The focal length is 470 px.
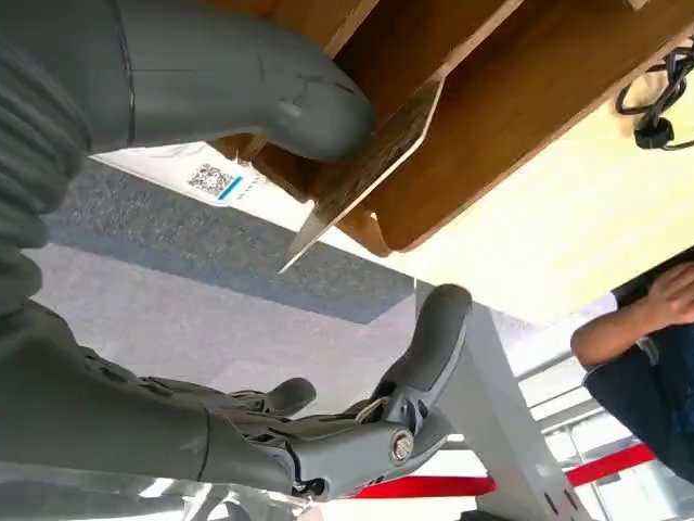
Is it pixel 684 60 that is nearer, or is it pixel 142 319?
pixel 684 60

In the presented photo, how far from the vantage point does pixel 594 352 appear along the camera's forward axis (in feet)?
2.44

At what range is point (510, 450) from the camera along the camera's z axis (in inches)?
41.78

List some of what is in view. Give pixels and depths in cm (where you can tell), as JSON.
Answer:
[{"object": "box", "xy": [511, 119], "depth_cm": 14.2}, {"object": "thin card", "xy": [372, 164]}]

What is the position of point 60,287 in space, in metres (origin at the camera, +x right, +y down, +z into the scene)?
(-0.937, 0.087, 1.558)

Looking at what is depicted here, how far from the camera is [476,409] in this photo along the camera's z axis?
3.817 ft

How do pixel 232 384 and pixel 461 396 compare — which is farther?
pixel 232 384

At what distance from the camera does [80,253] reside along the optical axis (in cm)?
144.1

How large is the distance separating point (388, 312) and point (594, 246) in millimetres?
1687

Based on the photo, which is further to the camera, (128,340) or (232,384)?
(232,384)

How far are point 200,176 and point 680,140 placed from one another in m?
0.36

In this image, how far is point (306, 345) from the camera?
7.394ft

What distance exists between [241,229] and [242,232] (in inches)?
0.68

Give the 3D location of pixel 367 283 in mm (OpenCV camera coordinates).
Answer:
(82, 94, 1891)

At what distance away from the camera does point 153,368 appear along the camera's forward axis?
2.15 m

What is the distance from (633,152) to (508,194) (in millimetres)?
101

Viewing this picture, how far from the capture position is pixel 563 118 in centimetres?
12.8

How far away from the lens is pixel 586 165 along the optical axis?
35.7cm
